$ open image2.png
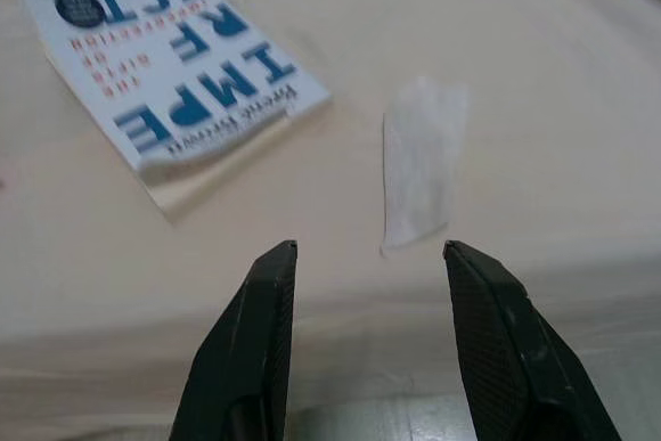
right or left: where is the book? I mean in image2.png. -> Left
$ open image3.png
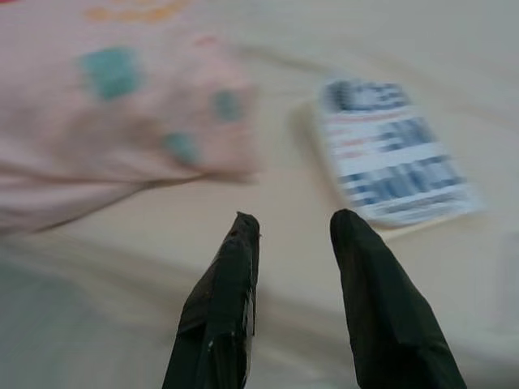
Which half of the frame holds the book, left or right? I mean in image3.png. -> Right
